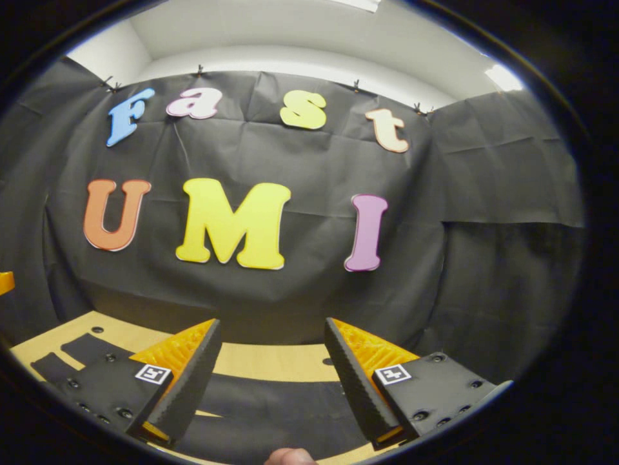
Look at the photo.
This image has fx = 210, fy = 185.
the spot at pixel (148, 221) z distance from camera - 0.539 meters
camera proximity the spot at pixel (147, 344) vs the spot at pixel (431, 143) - The spot at pixel (147, 344)
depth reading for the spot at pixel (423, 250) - 0.837 meters
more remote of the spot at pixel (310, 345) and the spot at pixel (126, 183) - The spot at pixel (310, 345)
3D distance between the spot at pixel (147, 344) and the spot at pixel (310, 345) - 0.589 meters
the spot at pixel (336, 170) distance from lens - 0.756 meters
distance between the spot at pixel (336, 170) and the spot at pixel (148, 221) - 0.716 meters
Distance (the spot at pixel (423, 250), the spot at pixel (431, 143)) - 0.653 meters
